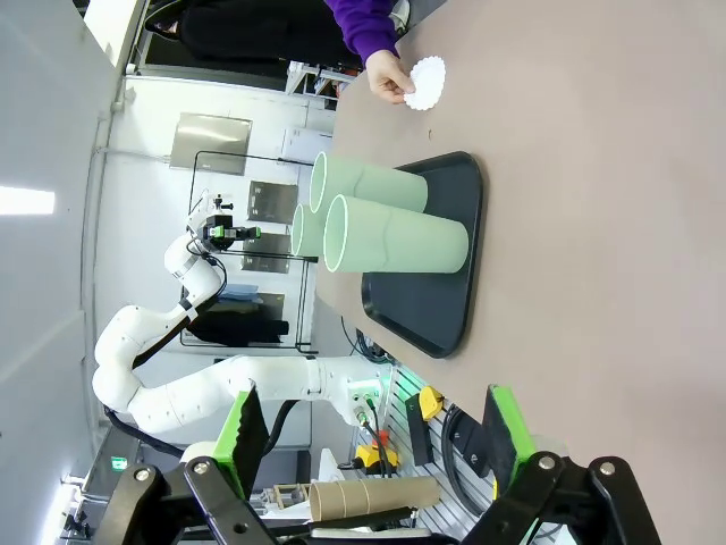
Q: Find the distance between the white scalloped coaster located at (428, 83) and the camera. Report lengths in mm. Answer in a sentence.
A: The camera is separated from the white scalloped coaster located at (428, 83) by 596 millimeters.
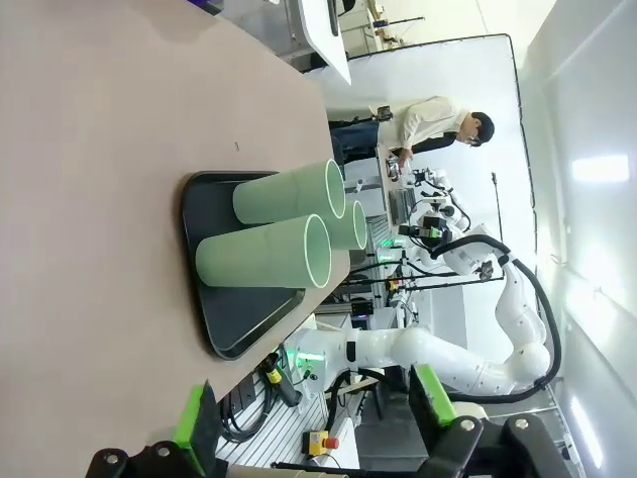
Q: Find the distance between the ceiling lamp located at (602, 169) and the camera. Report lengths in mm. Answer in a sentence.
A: The camera is separated from the ceiling lamp located at (602, 169) by 2928 millimeters.
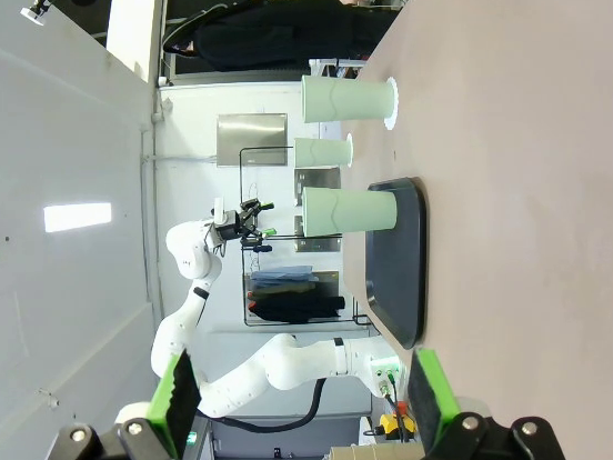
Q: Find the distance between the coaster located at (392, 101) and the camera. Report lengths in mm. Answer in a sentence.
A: The camera is separated from the coaster located at (392, 101) by 668 millimeters.
